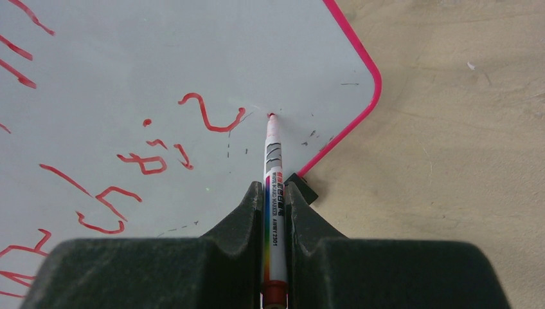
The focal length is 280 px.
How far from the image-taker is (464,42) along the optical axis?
0.754 feet

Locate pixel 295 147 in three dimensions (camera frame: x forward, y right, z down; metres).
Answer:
(0.217, 0.014, -0.009)

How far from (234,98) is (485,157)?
181 mm

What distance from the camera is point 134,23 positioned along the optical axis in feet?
0.489

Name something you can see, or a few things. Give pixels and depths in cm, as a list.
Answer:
- whiteboard (192,51): 16.4 cm
- white marker (272,148): 16.2 cm

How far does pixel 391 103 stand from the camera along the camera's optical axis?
0.794 feet

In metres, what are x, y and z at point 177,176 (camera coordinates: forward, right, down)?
(0.201, -0.073, 0.013)

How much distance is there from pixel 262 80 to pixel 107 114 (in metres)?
0.098

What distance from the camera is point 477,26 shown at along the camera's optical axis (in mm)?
229

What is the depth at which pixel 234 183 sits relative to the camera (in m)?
0.218

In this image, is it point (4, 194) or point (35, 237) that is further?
point (35, 237)

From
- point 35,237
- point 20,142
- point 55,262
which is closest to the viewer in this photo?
point 55,262

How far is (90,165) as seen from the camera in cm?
18.0

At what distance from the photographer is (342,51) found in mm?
189

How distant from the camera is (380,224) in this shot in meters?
0.214

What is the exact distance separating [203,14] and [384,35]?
0.617 ft

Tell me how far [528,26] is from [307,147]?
19.2 cm

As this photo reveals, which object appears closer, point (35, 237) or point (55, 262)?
point (55, 262)
